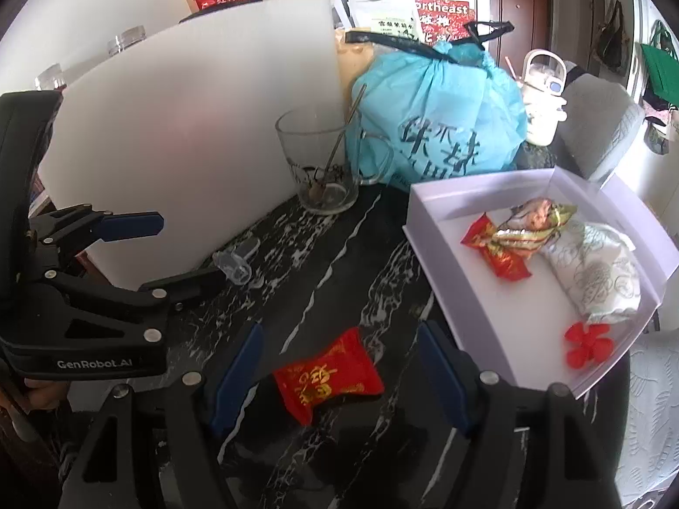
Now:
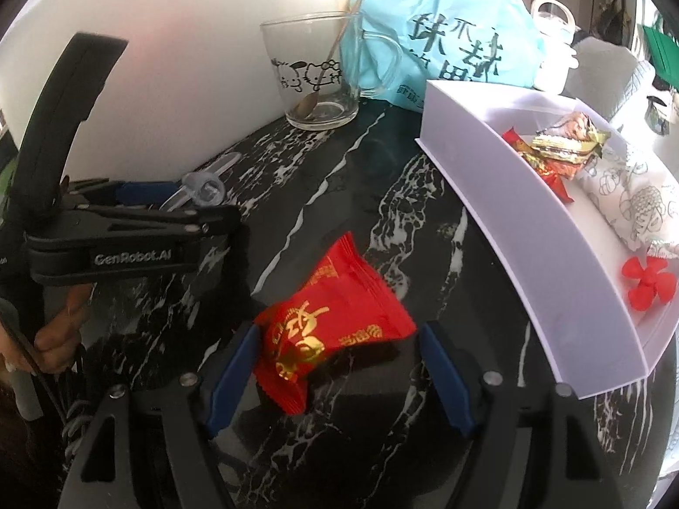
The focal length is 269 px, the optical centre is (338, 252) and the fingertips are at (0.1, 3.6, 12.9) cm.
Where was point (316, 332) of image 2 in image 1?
[328, 382]
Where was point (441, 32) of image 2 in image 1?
[426, 138]
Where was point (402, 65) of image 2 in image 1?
[395, 158]
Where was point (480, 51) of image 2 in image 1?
[458, 152]
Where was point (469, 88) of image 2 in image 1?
[447, 185]
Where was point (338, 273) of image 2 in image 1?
[345, 350]
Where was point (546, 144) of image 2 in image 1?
[504, 236]
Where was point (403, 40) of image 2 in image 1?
[395, 142]
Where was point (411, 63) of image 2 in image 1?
[402, 158]
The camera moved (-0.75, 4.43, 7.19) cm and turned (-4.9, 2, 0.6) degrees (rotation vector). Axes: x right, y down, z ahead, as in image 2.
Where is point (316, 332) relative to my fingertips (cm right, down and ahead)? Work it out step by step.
Same point in image 1: (328, 382)
Lens distortion: too large to triangulate
Estimated depth ~ 9.7 cm
Right of the camera = (x - centre x) * depth / focal length = (316 - 338) * 9.7 / 269 = -0.8 cm
Down from the camera = (y - centre y) * depth / focal length = (332 - 252) * 9.7 / 269 = 2.9 cm
Offset = (right, down, depth) - fingertips = (-0.8, 2.9, 9.7) - (0.1, 3.6, 12.9) = (-0.9, -0.7, -3.2) cm
Between the fingers? maybe
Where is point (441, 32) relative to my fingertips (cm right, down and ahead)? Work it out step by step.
Same point in image 1: (426, 138)
Lens distortion: too large to triangulate
Estimated depth ~ 14.3 cm
Right of the camera ~ 7.9 cm
Down from the camera ~ -17.0 cm
Offset = (right, down, depth) - fingertips = (7.9, -17.0, 14.3) - (0.1, 3.6, 12.9) = (7.8, -20.6, 1.4) cm
Between the fingers? no
